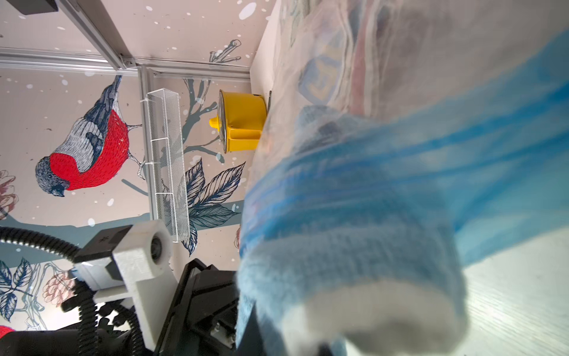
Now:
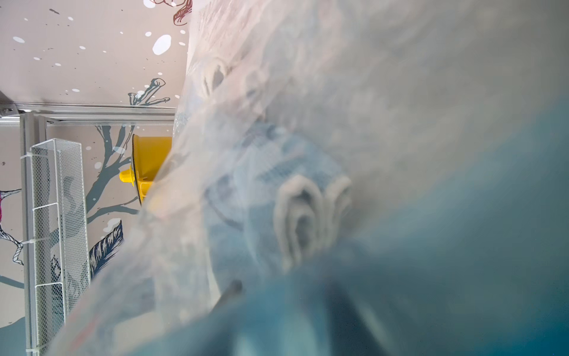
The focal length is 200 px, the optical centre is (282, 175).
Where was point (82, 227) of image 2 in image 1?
[179, 158]
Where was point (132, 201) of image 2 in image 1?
[208, 144]
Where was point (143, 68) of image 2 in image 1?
[227, 31]
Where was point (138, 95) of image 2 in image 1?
[217, 54]
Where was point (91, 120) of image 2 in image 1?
[180, 73]
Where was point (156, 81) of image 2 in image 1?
[234, 42]
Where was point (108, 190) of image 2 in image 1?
[192, 133]
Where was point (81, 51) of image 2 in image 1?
[187, 16]
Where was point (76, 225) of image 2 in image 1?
[176, 156]
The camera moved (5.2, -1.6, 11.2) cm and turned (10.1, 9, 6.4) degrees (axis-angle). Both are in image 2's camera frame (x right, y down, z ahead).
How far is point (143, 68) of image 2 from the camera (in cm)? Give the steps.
Match in image 1: (227, 31)
Lens distortion: small, but non-square pixels can throw off triangulation
Depth ~ 48.7 cm
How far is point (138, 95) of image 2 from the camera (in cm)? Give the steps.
Match in image 1: (217, 54)
Lens distortion: small, but non-square pixels can throw off triangulation
Depth ~ 57.2 cm
